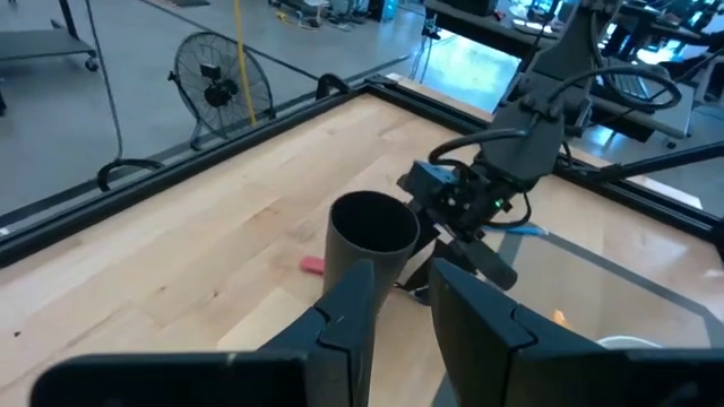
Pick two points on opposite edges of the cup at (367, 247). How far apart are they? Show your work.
Real span: about 7.0 cm
Edge pixels: (325, 232), (405, 262)
Span in pixels = sqrt((405 - 325)^2 + (262 - 232)^2) = 85 px
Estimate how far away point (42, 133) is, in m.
1.873
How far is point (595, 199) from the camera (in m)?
0.665
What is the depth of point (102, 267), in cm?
36.5
